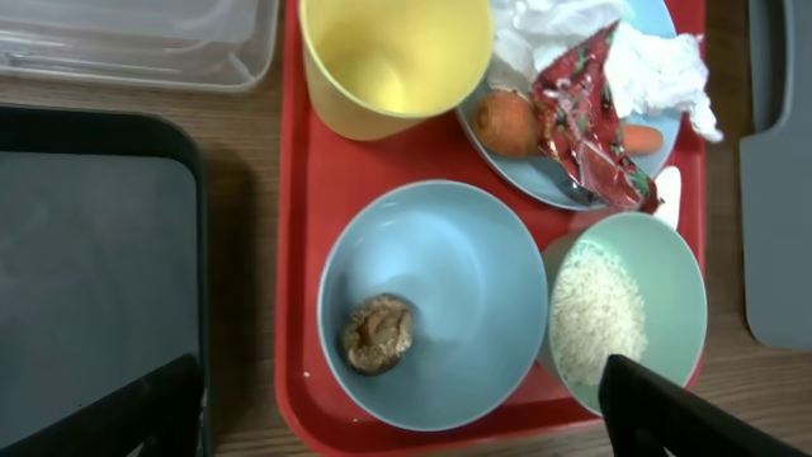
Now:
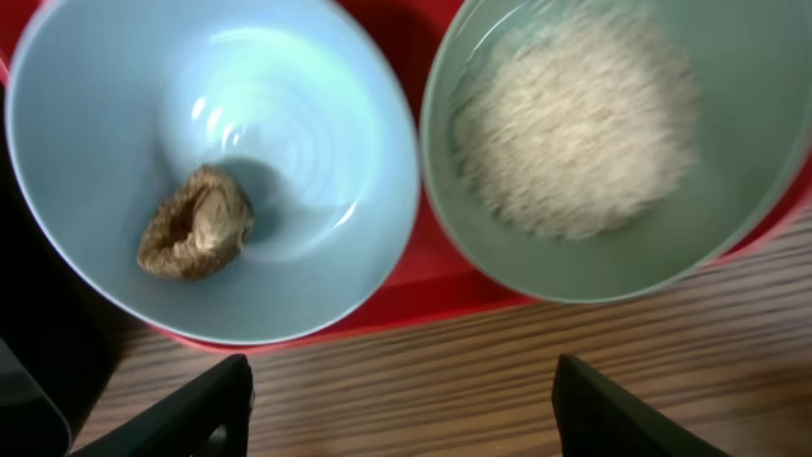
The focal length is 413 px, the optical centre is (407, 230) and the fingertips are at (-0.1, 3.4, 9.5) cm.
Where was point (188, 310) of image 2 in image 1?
[372, 396]
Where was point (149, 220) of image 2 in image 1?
[338, 325]
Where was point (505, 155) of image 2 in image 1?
[554, 323]
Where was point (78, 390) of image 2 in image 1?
out of view
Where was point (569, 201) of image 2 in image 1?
[588, 357]
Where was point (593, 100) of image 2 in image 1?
[601, 298]
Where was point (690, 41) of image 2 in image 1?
[643, 277]
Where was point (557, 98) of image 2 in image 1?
[584, 294]
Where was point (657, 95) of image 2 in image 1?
[628, 302]
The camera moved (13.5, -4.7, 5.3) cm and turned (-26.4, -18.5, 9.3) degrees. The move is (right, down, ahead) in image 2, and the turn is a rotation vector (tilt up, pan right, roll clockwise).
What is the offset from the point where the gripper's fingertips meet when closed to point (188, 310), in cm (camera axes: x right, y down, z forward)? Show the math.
Match in image 1: (372, 396)
Lens distortion: small
With the camera's turn undone = (372, 396) rotated by (26.4, 18.5, -9.3) degrees = (518, 191)
Shift in x = 518 - 188 = 330 px
Pixels from centre = 518 - 407 = 111 px
Depth = (focal length * move right - pixels from centre * move ahead) / shift = (413 * 13.5 - 111 * 5.3) / 330 = (5575.5 - 588.3) / 330 = 4987.2 / 330 = 15.1 cm
Right of the camera = (x - centre x) * depth / focal length = (188 - 407) * 15.1 / 413 = -8.0 cm
Down from the camera = (y - centre y) * depth / focal length = (310 - 230) * 15.1 / 413 = 2.9 cm
Offset = (right, down, depth) - fingertips = (-8.0, 2.9, 15.1) - (-0.1, 3.4, 9.5) = (-7.9, -0.5, 5.6) cm
Between the fingers? no
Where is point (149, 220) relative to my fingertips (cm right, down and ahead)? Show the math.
Match in image 1: (338, 325)
Lens distortion: small
With the camera's turn undone = (338, 325) rotated by (26.4, 18.5, -9.3) degrees = (475, 129)
Shift in x = 475 - 149 = 326 px
Pixels from centre = 475 - 407 = 68 px
Depth = (focal length * move right - pixels from centre * move ahead) / shift = (413 * 13.5 - 68 * 5.3) / 326 = (5575.5 - 360.4) / 326 = 5215.1 / 326 = 16.0 cm
Right of the camera = (x - centre x) * depth / focal length = (149 - 407) * 16.0 / 413 = -10.0 cm
Down from the camera = (y - centre y) * depth / focal length = (220 - 230) * 16.0 / 413 = -0.4 cm
Offset = (right, down, depth) - fingertips = (-10.0, -0.4, 16.0) - (-0.1, 3.4, 9.5) = (-9.9, -3.8, 6.5) cm
Between the fingers? no
